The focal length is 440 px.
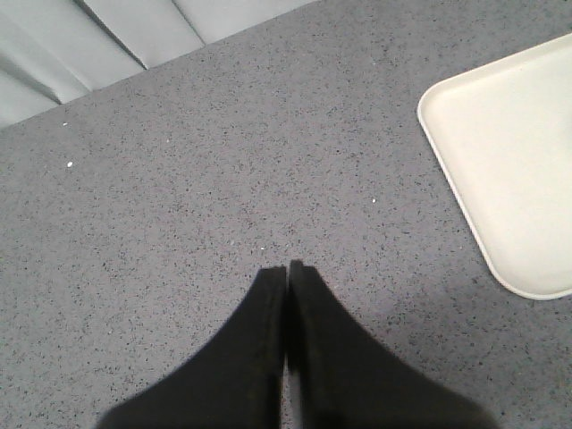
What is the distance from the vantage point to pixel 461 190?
1.245 ft

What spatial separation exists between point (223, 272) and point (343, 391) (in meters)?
0.367

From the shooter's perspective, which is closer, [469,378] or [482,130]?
[469,378]

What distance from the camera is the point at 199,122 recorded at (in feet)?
1.735

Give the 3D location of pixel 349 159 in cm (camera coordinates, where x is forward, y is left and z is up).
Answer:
(43.6, -6.2, 3.5)

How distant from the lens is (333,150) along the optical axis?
1.468ft

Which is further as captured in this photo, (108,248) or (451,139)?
(108,248)

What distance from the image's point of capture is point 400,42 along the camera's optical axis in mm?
487

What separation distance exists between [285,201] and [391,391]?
14.74 inches

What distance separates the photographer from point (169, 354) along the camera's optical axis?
40.0cm

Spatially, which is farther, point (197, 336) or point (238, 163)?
point (238, 163)

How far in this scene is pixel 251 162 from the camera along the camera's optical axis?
47.5cm

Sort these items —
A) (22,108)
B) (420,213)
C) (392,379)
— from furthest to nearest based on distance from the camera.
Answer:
1. (22,108)
2. (420,213)
3. (392,379)

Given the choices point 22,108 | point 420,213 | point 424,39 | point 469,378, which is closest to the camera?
point 469,378

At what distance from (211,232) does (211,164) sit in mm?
85

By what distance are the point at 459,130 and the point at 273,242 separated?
0.204 metres

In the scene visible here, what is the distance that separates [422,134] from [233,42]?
11.48 inches

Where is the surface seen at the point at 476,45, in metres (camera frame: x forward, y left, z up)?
(0.452, -0.194, 0.153)

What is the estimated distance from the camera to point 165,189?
49.6 centimetres

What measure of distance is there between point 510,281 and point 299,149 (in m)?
0.231

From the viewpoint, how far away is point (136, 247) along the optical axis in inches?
18.52

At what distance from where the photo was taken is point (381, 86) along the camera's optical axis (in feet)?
1.532

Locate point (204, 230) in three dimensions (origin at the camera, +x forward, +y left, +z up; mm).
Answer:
(452, 85, -37)
